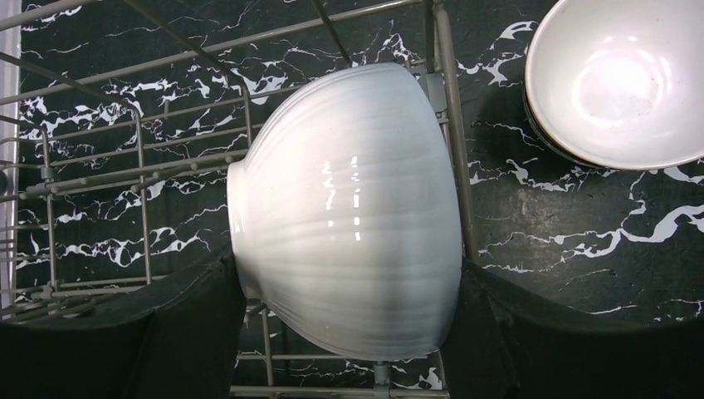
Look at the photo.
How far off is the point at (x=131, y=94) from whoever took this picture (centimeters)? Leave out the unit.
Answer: 36.0
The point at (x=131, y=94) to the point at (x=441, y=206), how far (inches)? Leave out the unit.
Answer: 14.7
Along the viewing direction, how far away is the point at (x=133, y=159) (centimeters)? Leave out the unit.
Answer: 35.5
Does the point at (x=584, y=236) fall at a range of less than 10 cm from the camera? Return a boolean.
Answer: false
